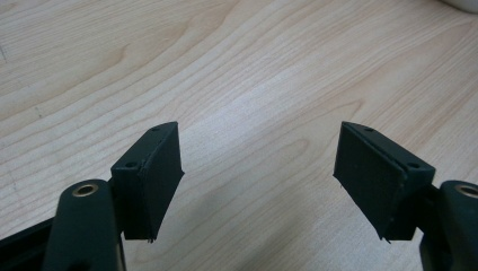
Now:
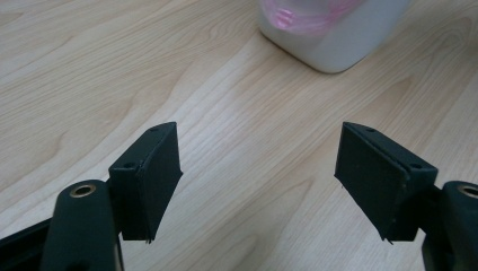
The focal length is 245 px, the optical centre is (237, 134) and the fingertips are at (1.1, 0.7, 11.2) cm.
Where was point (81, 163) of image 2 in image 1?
[142, 69]
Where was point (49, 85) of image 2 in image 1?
[112, 6]
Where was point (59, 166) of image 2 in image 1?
[124, 69]
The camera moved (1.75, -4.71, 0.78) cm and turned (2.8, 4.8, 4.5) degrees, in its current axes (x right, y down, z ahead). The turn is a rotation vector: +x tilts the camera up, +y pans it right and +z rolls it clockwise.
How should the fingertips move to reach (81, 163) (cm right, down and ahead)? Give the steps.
Match in image 1: (142, 69)
Lens distortion: small
With the camera's turn undone = (142, 69) rotated by (-2.8, -4.8, -4.5) degrees = (114, 88)
Parallax in y = 88 − 163 = -75 px
Pixels from centre = 88 − 134 = -46 px
Depth = (focal length × move down − pixels from centre × move ahead) ÷ parallax = (245 × (-4.71) − (-46) × 0.78) ÷ (-75) = (-1153.95 − (-35.88)) ÷ (-75) = -1118.07 ÷ (-75) = 14.9 cm
Right of the camera = (x − centre x) × depth ÷ focal length = (81 − 237) × 14.9 ÷ 245 = -9.5 cm
Down from the camera = (y − centre y) × depth ÷ focal length = (163 − 134) × 14.9 ÷ 245 = 1.8 cm
From the fingertips = (right, down, depth) − fingertips = (-9.5, 1.8, 14.9) − (1.1, 0.7, 11.2) = (-10.6, 1.1, 3.7) cm
If I closed now, would that point be between the fingertips? no
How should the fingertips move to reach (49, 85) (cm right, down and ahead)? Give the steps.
Match in image 1: (112, 6)
Lens distortion: small
With the camera's turn undone = (112, 6) rotated by (-2.8, -4.8, -4.5) degrees = (79, 26)
Parallax in y = 26 − 85 = -59 px
Pixels from centre = 26 − 134 = -108 px
Depth = (focal length × move down − pixels from centre × move ahead) ÷ parallax = (245 × (-4.71) − (-108) × 0.78) ÷ (-59) = (-1153.95 − (-84.24)) ÷ (-59) = -1069.71 ÷ (-59) = 18.1 cm
Right of the camera ≈ -14.1 cm
Down from the camera ≈ -3.7 cm
From the fingertips = (right, down, depth) − fingertips = (-14.1, -3.7, 18.1) − (1.1, 0.7, 11.2) = (-15.2, -4.4, 6.9) cm
If I closed now, would that point be between the fingertips? no
